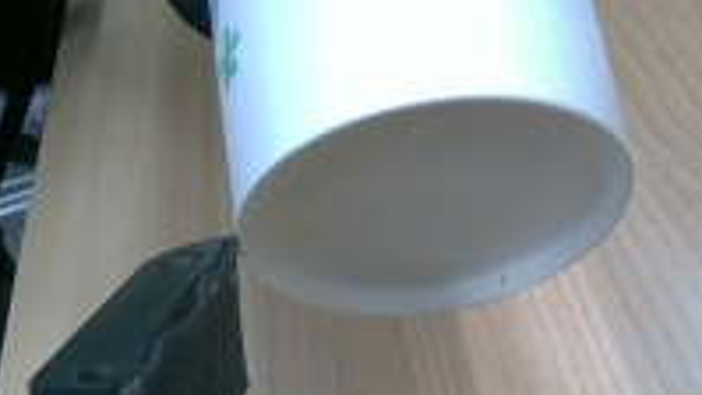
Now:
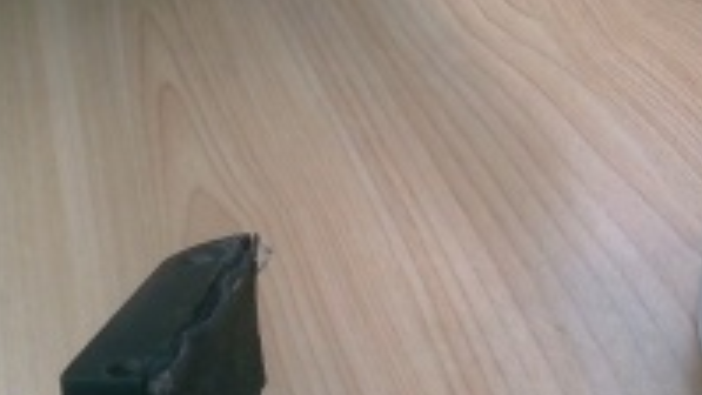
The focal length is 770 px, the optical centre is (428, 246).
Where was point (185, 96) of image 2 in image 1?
hidden
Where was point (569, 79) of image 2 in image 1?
out of view
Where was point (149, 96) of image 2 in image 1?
hidden
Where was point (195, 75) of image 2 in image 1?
hidden
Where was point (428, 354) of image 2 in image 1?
out of view
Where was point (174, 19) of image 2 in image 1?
hidden
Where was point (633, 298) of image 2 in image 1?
out of view
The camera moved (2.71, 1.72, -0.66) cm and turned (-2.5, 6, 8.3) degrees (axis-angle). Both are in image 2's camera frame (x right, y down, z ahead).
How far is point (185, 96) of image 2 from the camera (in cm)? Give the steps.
Same point in image 1: hidden, so can't triangulate
Depth ≈ 28.4 cm
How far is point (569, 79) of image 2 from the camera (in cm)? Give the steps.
Same point in image 1: out of view, so can't triangulate
Depth ≈ 24.9 cm
